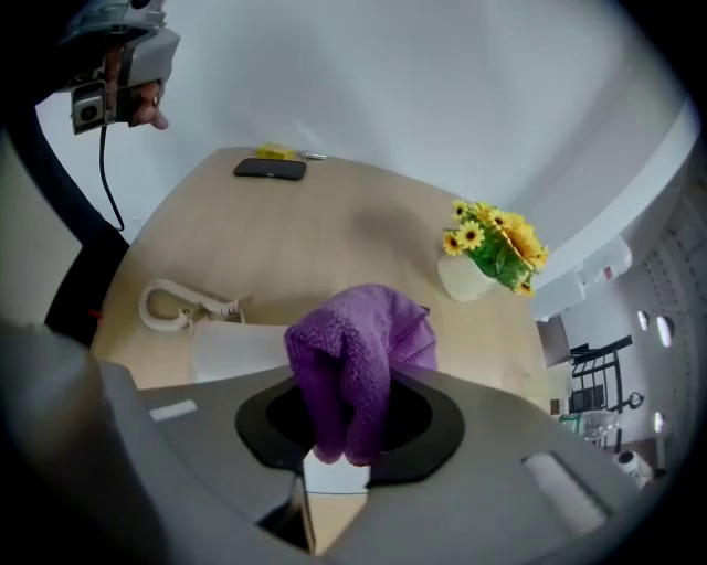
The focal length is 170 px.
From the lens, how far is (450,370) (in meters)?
0.226

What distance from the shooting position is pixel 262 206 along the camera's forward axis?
28.8 cm

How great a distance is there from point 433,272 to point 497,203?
655 millimetres

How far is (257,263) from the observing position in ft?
0.761

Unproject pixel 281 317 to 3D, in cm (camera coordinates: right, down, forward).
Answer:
(-9.6, 5.1, 20.6)

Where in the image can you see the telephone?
[239,348]

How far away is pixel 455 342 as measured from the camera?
0.253 metres

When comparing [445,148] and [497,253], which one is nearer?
[497,253]

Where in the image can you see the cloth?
[354, 360]

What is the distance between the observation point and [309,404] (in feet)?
0.222

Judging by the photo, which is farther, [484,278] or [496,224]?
[484,278]

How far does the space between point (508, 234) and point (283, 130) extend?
0.600 m

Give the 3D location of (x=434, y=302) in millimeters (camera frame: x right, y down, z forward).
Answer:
(143, 43, 280)

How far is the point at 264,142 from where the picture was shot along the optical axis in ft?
1.286

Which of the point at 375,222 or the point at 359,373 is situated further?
the point at 375,222

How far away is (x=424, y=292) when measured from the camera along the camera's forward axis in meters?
0.284

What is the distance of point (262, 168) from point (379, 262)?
0.366m

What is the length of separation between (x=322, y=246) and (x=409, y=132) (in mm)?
459

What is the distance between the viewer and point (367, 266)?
0.916 feet
